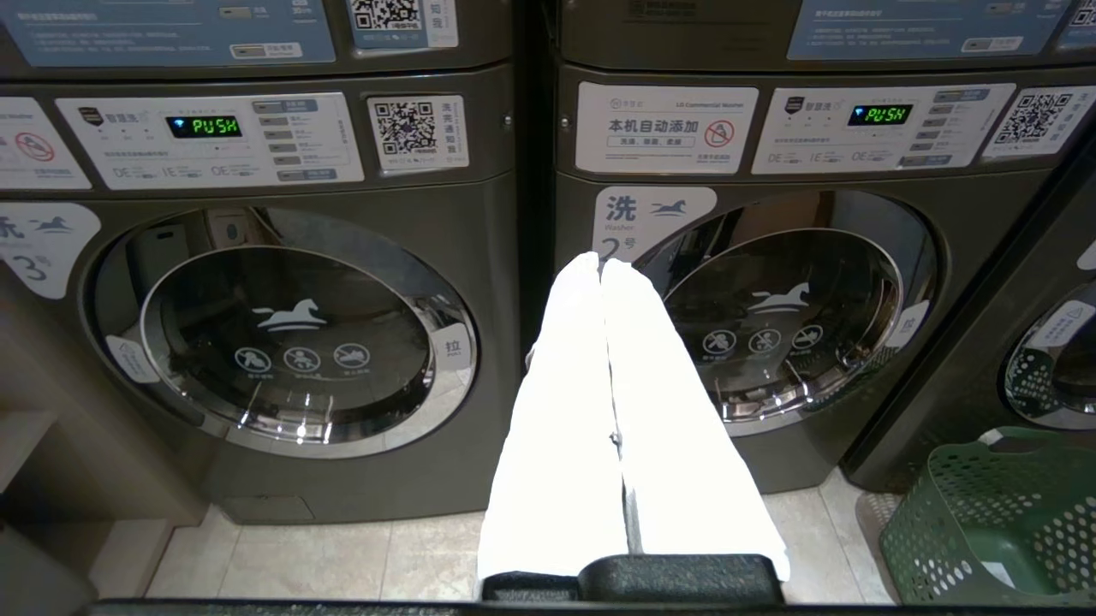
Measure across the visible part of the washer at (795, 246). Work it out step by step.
True size ≈ 64.2 cm
Opposite edges: (555, 246), (996, 246)
Size in pixels = 996 - 555 = 441 px
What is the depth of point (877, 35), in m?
0.56
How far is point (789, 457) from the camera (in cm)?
119.1
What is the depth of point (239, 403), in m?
0.94
